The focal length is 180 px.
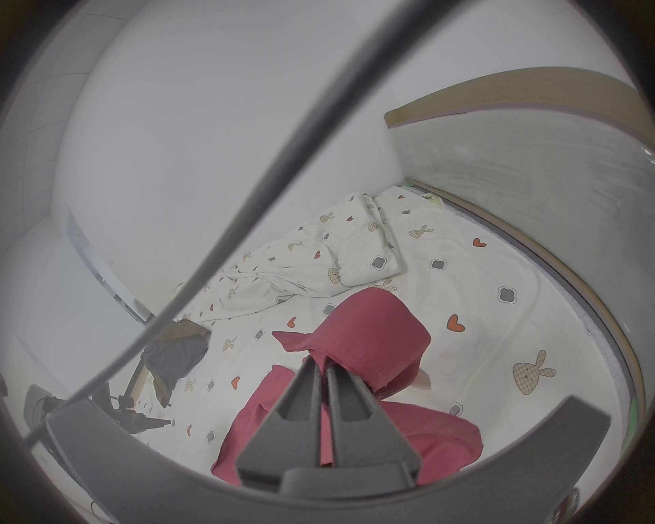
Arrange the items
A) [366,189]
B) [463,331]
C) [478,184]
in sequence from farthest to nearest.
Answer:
[366,189] → [478,184] → [463,331]

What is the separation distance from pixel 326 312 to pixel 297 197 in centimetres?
74.7

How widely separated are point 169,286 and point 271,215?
1270 mm

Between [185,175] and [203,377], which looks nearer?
[203,377]

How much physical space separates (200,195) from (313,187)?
0.735 meters

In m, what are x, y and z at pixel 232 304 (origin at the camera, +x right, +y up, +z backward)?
(-0.455, -0.202, -0.777)

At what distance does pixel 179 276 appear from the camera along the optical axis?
1.253 metres

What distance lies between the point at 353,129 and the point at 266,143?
0.489 m

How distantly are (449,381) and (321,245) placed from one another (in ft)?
2.150

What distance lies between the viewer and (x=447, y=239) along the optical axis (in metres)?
0.487

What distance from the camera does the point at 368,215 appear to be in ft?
2.222

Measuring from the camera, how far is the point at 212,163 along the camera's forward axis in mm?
851

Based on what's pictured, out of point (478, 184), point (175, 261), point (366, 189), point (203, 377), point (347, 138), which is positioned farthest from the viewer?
point (175, 261)

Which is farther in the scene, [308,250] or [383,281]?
[308,250]

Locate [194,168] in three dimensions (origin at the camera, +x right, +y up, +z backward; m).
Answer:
(-0.815, 0.580, -0.845)

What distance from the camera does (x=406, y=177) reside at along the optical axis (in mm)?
940

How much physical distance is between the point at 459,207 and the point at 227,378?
1042 mm

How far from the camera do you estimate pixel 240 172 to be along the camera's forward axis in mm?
904

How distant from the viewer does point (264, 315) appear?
663 mm

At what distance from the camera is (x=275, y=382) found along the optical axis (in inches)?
14.41

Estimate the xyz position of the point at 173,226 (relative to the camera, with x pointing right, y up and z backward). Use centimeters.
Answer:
(-111.6, 26.6, -102.3)

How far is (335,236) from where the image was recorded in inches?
30.58

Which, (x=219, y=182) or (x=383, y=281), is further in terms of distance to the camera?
(x=219, y=182)
